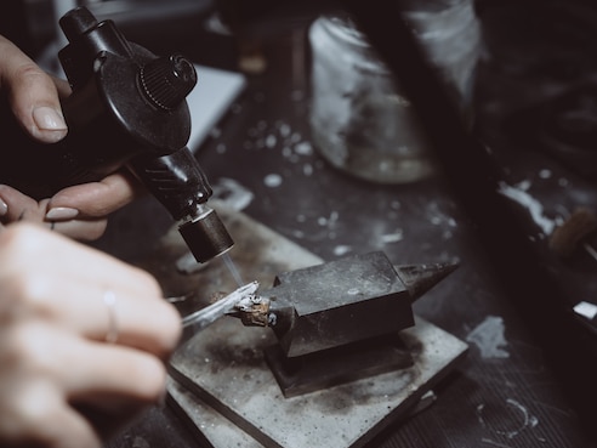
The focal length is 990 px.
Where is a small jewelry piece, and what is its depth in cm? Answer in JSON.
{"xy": [112, 316], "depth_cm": 34.1}
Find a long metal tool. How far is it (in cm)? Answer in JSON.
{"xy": [216, 310], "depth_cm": 43.9}
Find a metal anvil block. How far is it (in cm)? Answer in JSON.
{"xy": [337, 304], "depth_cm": 41.9}
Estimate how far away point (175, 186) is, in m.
0.435
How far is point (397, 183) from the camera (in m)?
0.591
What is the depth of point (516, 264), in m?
0.368
